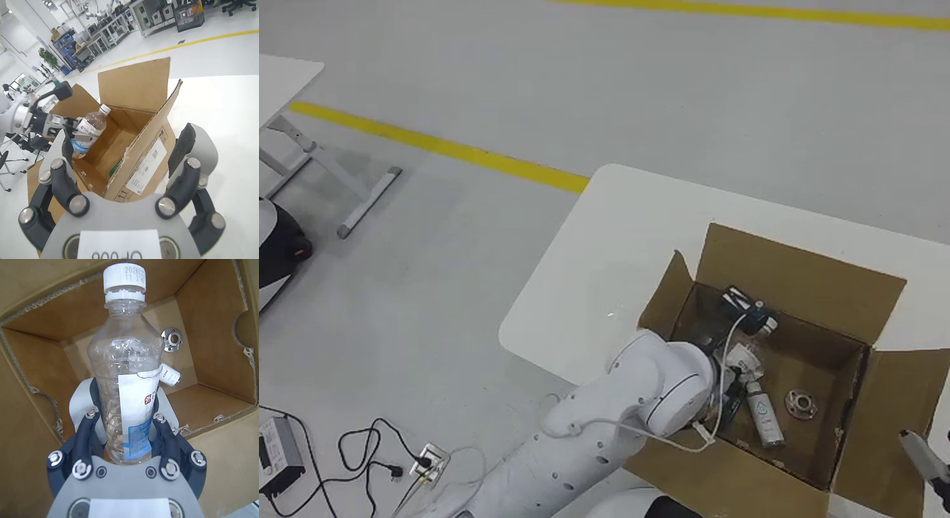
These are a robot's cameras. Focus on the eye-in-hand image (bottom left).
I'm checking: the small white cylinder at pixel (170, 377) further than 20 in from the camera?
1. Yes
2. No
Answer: 2.
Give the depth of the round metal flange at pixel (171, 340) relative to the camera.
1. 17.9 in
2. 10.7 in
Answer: 2.
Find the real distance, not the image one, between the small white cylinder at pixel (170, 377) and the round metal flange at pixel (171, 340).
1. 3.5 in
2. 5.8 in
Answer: 1.
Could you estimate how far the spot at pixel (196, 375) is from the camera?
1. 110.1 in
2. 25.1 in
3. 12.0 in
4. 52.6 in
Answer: 3.
